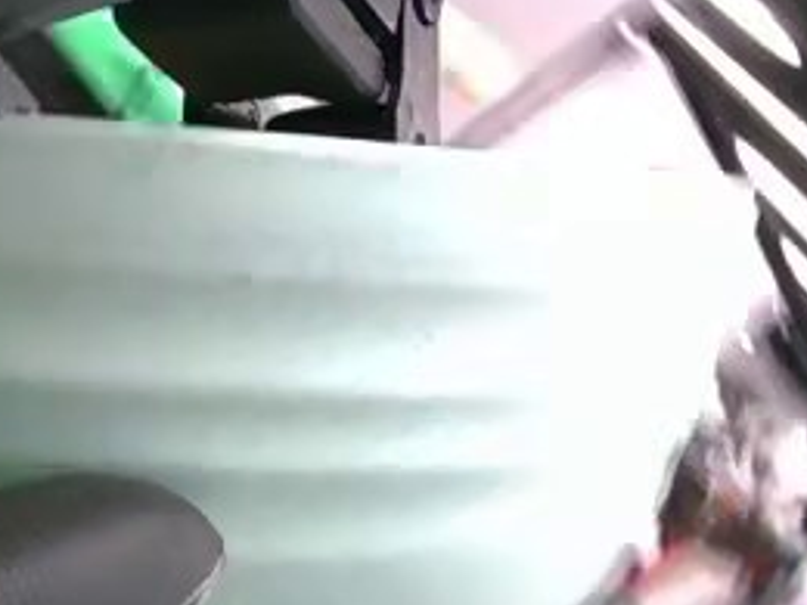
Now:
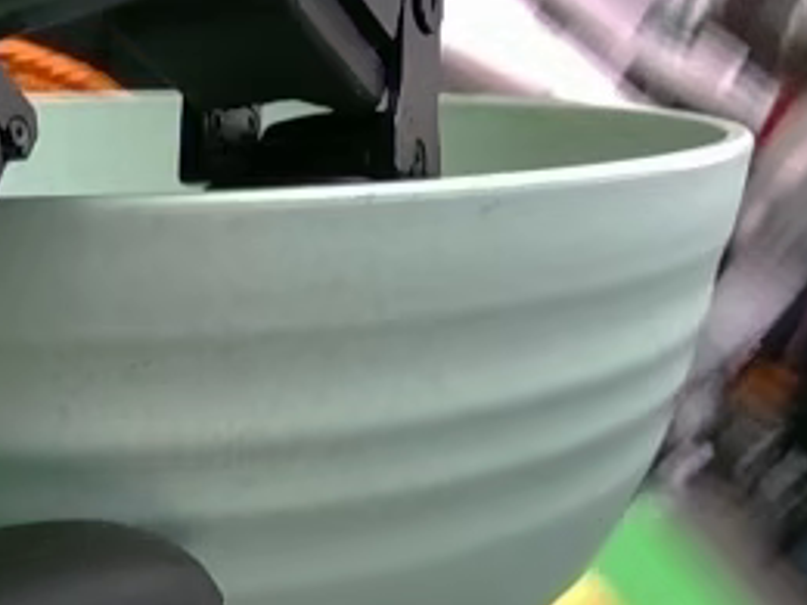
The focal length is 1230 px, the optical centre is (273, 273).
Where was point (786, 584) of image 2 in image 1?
out of view
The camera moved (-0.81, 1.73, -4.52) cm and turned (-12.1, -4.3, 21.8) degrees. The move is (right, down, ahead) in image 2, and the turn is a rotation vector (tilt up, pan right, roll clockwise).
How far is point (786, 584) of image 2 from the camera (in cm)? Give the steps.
Match in image 1: out of view, so can't triangulate
Depth ≈ 278.2 cm
